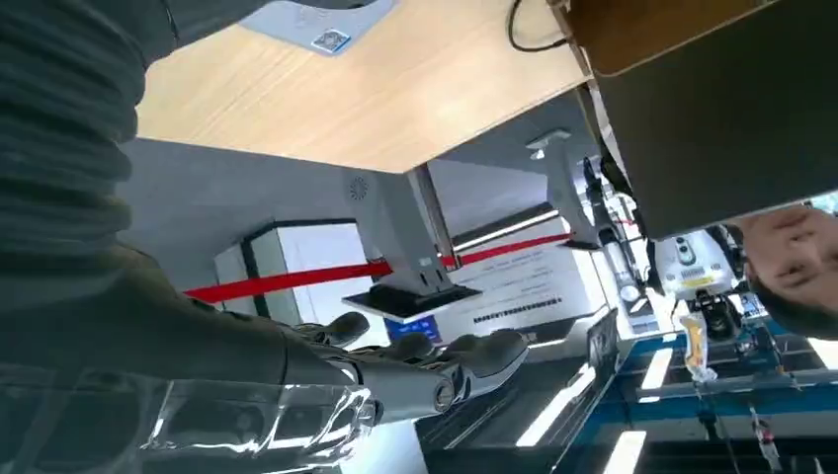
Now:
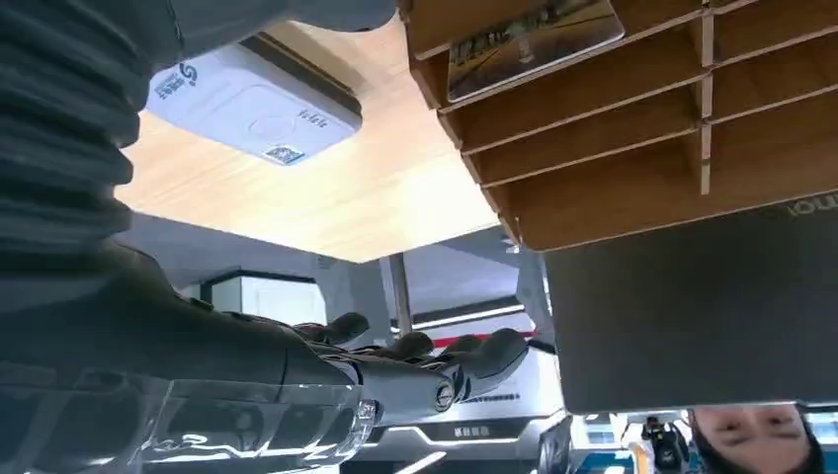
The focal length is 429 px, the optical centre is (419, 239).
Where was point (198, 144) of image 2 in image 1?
[242, 52]
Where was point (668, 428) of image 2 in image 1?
[718, 299]
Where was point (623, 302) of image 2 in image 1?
[690, 129]
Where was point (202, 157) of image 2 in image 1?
[246, 68]
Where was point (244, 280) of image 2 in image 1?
[281, 232]
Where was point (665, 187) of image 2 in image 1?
out of view
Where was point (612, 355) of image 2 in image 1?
[684, 181]
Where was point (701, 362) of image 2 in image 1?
[779, 169]
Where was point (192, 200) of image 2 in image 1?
[240, 123]
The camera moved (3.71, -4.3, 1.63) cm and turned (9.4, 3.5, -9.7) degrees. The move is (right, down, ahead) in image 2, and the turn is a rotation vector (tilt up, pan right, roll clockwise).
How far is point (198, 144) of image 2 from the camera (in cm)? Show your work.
Match in image 1: (242, 52)
Lens distortion: small
With the camera's turn undone = (242, 52) rotated by (-9.4, -3.5, 9.7) degrees = (250, 99)
Parallax in x = 250 - 198 = 52 px
Pixels from centre = 250 - 419 = -169 px
Depth = (focal length * move right - pixels from centre * move ahead) / parallax = (429 * 3.71 - (-169) * 1.63) / 52 = (1591.59 - (-275.47)) / 52 = 1867.06 / 52 = 35.9 cm
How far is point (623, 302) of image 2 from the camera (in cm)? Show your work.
Match in image 1: (690, 129)
Lens distortion: small
With the camera's turn undone = (690, 129) rotated by (-9.4, -3.5, 9.7) degrees = (658, 246)
Parallax in y = 246 - 302 = -56 px
Pixels from centre = 246 - 239 = 7 px
Depth = (focal length * move down - pixels from centre * move ahead) / parallax = (429 * (-4.3) - 7 * 1.63) / (-56) = (-1844.7 - 11.41) / (-56) = -1856.11 / (-56) = 33.1 cm
